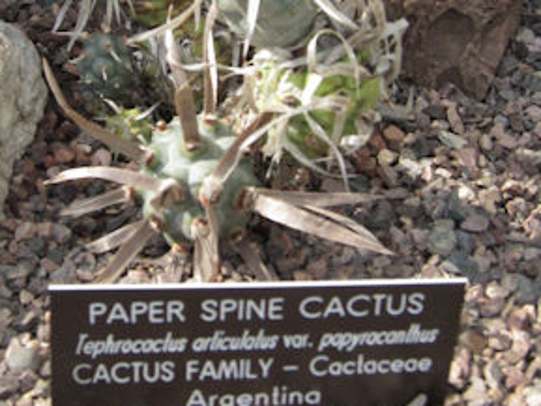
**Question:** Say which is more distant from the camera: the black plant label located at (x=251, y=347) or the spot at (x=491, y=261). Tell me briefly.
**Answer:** The spot at (x=491, y=261) is more distant.

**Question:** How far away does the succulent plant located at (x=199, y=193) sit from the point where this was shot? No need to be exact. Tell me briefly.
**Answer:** 42 cm, roughly.

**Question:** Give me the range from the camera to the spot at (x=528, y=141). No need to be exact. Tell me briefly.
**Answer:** Roughly 52 cm from the viewpoint.

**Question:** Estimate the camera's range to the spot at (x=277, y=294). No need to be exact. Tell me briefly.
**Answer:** That's 40 cm.

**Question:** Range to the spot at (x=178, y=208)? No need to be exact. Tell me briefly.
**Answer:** Looks like 43 cm.

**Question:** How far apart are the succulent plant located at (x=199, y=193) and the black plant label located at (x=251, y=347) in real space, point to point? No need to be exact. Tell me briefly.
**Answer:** 4 cm

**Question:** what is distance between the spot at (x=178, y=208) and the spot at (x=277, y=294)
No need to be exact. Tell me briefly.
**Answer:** Somewhere around 4 cm.

